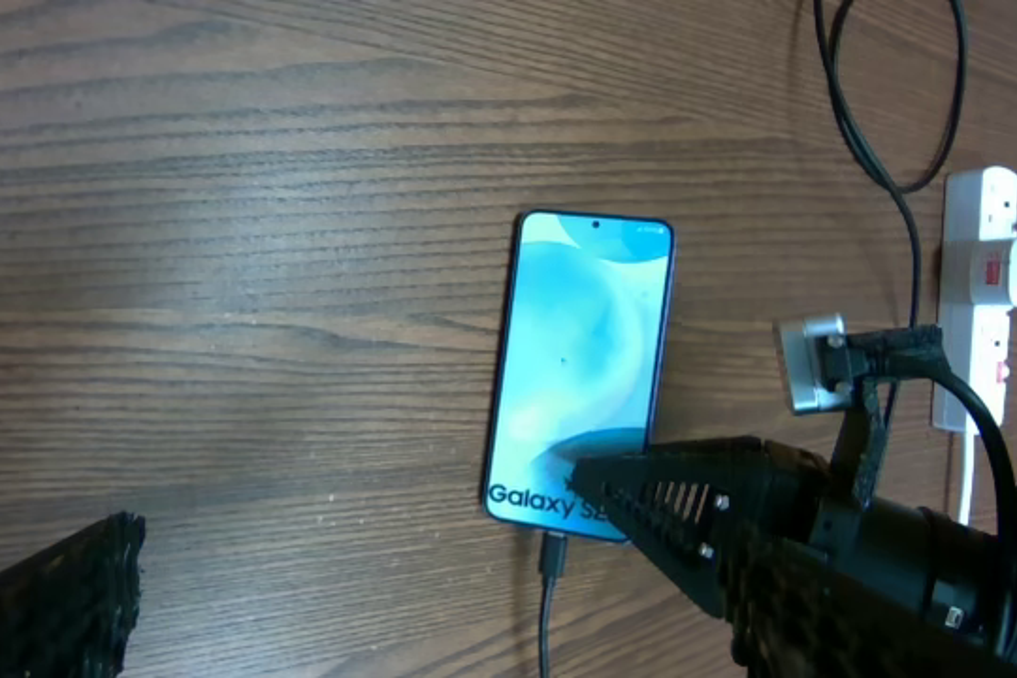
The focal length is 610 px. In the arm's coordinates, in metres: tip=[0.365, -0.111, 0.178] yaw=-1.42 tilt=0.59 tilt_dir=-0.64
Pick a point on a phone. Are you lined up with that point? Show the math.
Phone: pixel (579, 377)
Where the gripper would land: (251, 397)
Offset right in the picture: about 0.158 m
Offset up in the picture: about 0.004 m
Picture right, in the arm's axes = (cos(yaw), sin(yaw)) = (cos(-1.42), sin(-1.42)) = (0.150, -0.989)
Picture up, in the arm's axes = (-sin(yaw), cos(yaw)) = (0.989, 0.150)
Move = offset right * picture right + offset up * picture up = 0.158 * (0.150, -0.989) + 0.004 * (0.989, 0.150) = (0.028, -0.156) m
Target = tip + move = (0.365, -0.111) + (0.028, -0.156) = (0.393, -0.267) m
Length of the move = sqrt(0.028^2 + (-0.156)^2) = 0.158 m
Lined up (within 0.02 m)? 0.158 >= 0.02, so no
